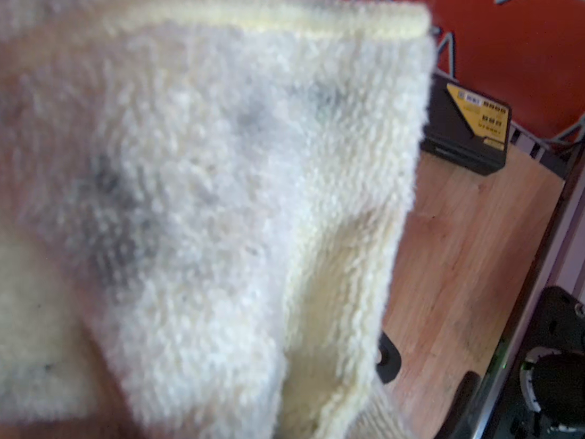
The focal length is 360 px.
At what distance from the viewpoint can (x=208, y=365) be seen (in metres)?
0.061

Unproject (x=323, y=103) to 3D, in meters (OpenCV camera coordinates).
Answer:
(0.005, -0.021, 0.070)

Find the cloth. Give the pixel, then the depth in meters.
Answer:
(149,179), 0.053 meters

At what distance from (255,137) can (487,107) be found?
19.74 inches

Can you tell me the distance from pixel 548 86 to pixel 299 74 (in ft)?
1.970

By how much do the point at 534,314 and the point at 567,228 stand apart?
119mm

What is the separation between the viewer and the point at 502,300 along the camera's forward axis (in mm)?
451

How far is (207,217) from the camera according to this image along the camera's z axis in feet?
0.191

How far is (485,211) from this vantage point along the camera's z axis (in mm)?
477

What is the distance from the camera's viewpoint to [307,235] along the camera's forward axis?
7.5 centimetres

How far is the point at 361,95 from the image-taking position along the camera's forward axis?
7.1 cm

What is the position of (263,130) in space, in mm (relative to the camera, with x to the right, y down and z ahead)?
(-6, -15, 64)

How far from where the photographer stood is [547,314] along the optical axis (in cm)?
45.4

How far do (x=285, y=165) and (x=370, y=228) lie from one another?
0.071 feet

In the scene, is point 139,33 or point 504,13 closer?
point 139,33

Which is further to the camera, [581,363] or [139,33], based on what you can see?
[581,363]

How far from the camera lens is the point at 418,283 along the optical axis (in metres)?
0.426

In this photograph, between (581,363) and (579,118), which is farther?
(579,118)
